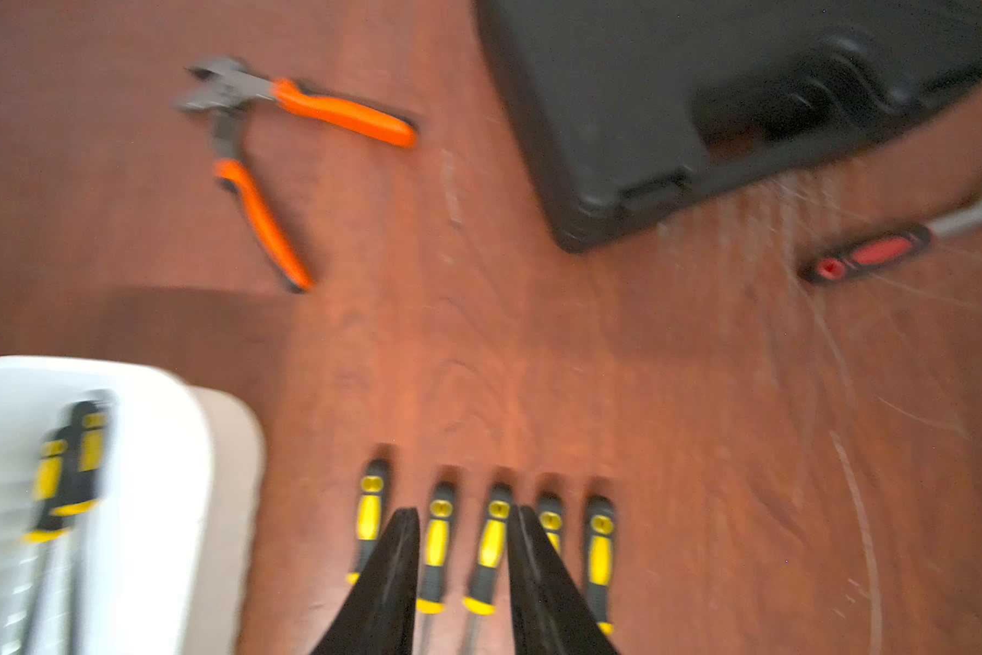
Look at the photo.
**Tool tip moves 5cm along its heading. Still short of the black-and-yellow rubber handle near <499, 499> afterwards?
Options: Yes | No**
Yes

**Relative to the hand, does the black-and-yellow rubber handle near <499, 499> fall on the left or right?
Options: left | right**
right

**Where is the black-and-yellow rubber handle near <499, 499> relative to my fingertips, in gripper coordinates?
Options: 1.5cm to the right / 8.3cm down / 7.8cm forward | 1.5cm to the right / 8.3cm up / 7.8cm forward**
1.5cm to the right / 8.3cm down / 7.8cm forward

